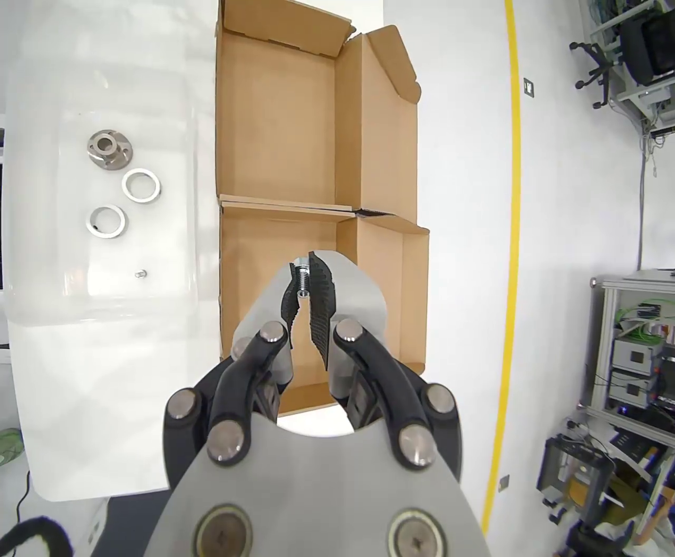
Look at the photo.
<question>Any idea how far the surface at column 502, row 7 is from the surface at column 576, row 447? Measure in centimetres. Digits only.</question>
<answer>334.2</answer>
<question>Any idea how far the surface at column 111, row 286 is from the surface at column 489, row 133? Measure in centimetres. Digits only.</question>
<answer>203.1</answer>
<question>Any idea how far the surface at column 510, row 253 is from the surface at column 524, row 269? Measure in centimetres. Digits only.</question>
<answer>19.4</answer>
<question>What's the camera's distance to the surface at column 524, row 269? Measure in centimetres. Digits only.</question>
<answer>172.9</answer>
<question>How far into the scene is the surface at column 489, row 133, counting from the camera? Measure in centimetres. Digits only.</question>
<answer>156.6</answer>
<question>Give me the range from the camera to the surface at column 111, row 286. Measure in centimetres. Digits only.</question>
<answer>36.0</answer>
